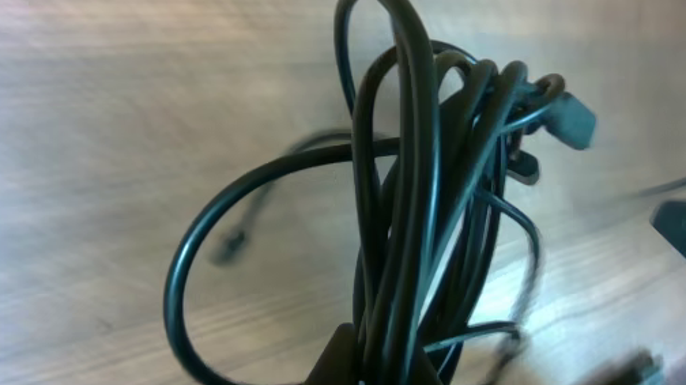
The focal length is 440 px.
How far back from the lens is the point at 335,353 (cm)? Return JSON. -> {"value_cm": 7.8}
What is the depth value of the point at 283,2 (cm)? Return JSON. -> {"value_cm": 21.2}
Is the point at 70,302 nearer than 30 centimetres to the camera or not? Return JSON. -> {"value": true}
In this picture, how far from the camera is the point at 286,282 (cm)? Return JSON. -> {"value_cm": 24.3}
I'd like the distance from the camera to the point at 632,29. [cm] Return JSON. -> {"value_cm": 34.5}
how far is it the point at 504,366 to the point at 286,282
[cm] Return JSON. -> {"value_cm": 21.9}
